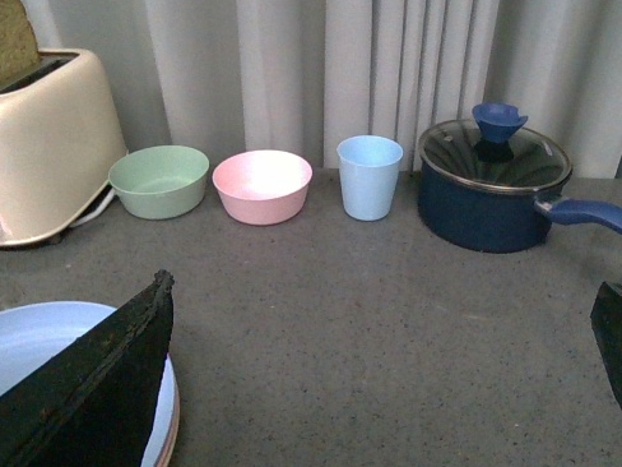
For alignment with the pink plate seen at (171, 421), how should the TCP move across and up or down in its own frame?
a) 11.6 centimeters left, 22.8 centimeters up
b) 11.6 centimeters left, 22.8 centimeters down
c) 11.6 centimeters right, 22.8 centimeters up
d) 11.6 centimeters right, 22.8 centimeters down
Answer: b
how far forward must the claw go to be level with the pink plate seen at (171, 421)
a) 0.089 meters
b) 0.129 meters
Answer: b
